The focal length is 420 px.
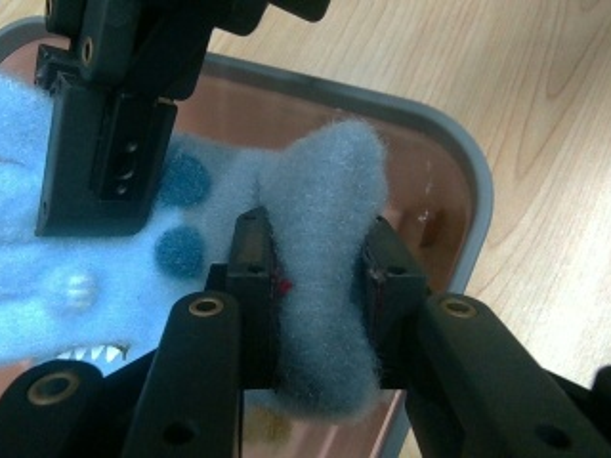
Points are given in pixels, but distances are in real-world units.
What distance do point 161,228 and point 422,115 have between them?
9.5 cm

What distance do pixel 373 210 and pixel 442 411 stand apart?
42 mm

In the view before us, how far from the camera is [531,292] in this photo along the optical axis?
20.4 centimetres

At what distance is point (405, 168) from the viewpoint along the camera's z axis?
0.182 m

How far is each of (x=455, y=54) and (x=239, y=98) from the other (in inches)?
5.49

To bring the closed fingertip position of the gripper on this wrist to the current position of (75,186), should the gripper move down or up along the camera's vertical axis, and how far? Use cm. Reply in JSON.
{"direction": "up", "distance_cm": 1.7}

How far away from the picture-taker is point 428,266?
0.211 meters

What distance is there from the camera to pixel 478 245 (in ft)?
0.422

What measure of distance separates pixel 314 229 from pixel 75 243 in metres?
0.064

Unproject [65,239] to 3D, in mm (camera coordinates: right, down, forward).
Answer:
(-62, 3, 101)

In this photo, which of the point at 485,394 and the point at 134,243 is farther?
the point at 134,243

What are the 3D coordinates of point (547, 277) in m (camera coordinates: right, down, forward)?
(0.113, 0.023, 0.205)

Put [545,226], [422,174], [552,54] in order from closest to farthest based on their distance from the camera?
[422,174] < [545,226] < [552,54]

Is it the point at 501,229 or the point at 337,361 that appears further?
the point at 501,229

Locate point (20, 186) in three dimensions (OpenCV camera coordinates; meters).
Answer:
(-0.067, -0.010, 0.091)

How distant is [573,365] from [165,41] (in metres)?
0.209

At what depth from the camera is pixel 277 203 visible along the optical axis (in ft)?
0.305

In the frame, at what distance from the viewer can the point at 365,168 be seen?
0.089 meters

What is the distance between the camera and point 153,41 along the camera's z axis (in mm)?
73

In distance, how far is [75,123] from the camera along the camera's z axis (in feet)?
0.265

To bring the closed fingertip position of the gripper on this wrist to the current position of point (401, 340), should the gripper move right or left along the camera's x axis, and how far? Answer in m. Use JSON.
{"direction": "right", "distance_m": 0.018}

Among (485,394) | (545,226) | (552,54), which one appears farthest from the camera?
(552,54)

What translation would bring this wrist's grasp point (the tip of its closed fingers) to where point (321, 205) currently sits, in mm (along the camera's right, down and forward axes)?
(4, -12, -28)

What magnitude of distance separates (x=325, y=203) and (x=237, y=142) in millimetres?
159

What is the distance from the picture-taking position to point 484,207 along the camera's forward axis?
0.429 ft

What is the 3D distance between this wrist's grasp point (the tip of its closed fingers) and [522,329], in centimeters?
13.8
